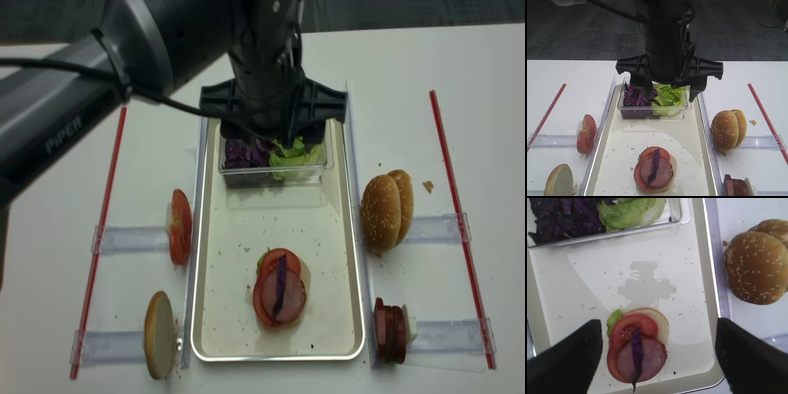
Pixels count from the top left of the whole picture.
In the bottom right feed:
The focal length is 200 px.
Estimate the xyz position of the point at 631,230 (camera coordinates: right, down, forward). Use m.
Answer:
(-0.036, -0.076, 0.272)

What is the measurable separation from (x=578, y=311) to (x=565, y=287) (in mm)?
39

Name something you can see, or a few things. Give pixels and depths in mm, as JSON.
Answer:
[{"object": "cabbage", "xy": [636, 355], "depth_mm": 255}, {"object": "tray", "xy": [698, 333], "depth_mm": 300}]

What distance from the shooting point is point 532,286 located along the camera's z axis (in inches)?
10.87

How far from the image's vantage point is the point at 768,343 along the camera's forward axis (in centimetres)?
30.7

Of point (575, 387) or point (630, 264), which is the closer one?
point (575, 387)

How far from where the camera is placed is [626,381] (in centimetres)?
26.7

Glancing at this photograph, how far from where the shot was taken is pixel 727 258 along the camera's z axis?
10.04 inches

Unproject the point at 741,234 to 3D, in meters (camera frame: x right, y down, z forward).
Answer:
(0.100, -0.062, 0.242)

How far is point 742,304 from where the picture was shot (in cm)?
29.8

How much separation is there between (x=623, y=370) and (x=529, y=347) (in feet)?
0.454

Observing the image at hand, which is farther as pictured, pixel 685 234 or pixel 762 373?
pixel 685 234

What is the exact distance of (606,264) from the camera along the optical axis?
0.930 feet

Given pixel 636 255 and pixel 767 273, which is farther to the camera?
pixel 636 255

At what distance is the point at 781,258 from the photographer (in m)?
0.203

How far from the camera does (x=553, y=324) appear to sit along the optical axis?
0.944 feet

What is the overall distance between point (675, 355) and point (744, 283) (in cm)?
14.7

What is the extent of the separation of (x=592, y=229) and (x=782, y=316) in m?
0.300
